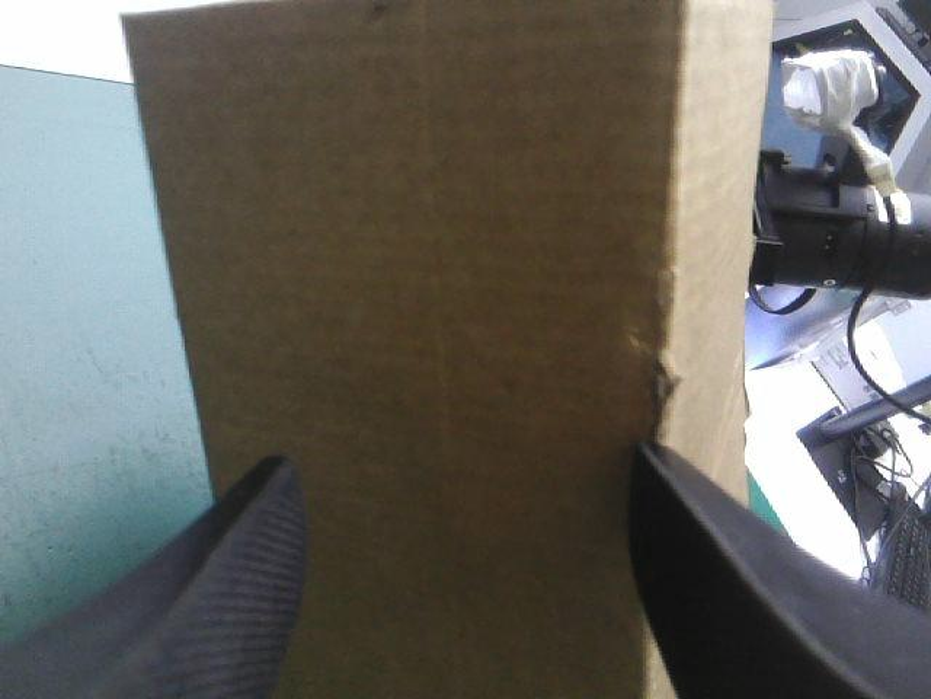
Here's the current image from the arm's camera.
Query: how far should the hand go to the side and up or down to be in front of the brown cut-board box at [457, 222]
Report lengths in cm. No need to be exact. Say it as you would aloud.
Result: left by zero centimetres, then up by four centimetres
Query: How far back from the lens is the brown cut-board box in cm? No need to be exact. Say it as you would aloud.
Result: twelve centimetres
